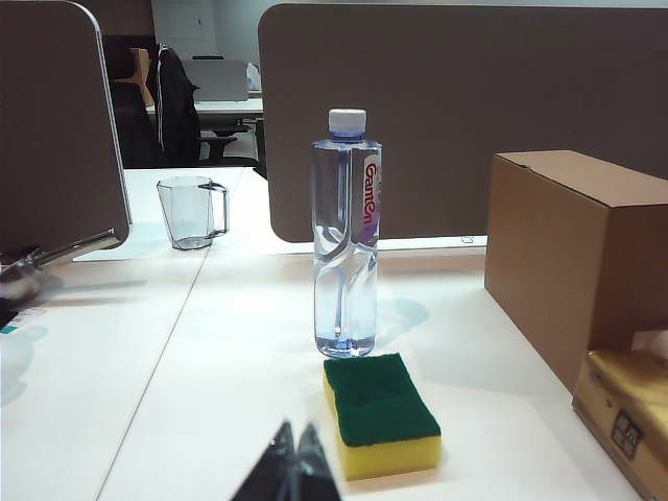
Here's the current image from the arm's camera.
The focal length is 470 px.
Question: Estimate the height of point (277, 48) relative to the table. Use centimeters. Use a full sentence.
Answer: Relative to the table, the height of point (277, 48) is 29.3 cm.

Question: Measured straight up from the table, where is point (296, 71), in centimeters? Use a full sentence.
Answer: Point (296, 71) is 26.5 cm above the table.

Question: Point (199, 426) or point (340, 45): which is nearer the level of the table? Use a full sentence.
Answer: The one that's lower is point (199, 426).

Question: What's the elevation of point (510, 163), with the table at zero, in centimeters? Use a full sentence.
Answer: Point (510, 163) is 17.1 cm above the table.

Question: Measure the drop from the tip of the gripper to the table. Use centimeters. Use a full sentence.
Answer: To bring its tips level with the table, the hand must descend 19.3 cm.

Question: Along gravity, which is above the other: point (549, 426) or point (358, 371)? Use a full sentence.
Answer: The one that's higher is point (358, 371).

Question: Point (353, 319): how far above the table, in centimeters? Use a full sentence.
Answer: Point (353, 319) is 4.1 cm above the table.

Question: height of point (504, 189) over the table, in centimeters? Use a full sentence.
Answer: Measured up from the table, point (504, 189) is at 14.1 cm.

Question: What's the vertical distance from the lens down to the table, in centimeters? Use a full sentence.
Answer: The camera is 26.2 cm above the table.

